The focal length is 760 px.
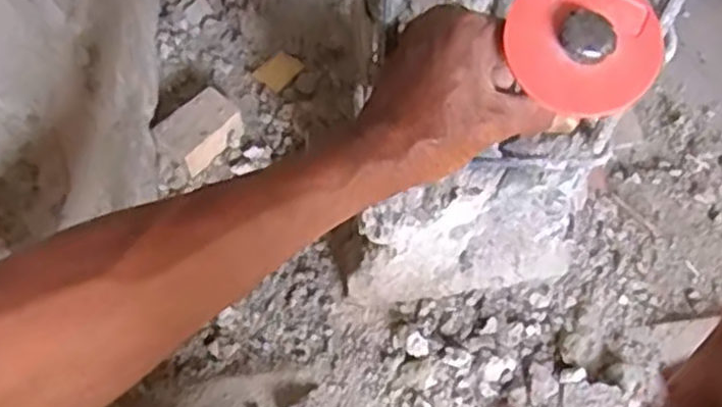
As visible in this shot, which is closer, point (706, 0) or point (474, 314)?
point (474, 314)

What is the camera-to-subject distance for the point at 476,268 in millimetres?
675

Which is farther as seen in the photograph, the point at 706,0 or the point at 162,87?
the point at 706,0

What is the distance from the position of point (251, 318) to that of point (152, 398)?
4.24 inches

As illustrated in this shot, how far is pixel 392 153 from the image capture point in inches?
15.20

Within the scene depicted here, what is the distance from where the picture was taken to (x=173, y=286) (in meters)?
0.334

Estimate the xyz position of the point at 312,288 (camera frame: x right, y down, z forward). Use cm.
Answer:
(-4.4, 7.8, 69.9)

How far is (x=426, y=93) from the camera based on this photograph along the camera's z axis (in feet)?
1.266

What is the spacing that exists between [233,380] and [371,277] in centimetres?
15.2

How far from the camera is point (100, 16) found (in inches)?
21.72

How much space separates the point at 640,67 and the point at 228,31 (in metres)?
0.576

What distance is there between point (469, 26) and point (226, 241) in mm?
163

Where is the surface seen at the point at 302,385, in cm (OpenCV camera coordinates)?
(-5.1, 15.7, 65.9)

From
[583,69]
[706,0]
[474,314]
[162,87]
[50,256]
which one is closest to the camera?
[50,256]

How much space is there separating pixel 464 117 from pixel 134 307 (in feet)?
0.611

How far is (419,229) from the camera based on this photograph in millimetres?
577

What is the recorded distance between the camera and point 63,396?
0.310 metres

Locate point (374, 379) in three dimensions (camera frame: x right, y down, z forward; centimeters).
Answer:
(1.2, 15.3, 66.1)

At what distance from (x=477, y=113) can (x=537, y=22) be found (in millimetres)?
54

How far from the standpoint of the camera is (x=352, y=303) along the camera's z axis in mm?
688

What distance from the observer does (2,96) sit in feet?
1.220

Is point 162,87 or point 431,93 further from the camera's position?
point 162,87

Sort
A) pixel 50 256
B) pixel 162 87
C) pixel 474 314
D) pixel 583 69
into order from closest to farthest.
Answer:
pixel 50 256 < pixel 583 69 < pixel 474 314 < pixel 162 87
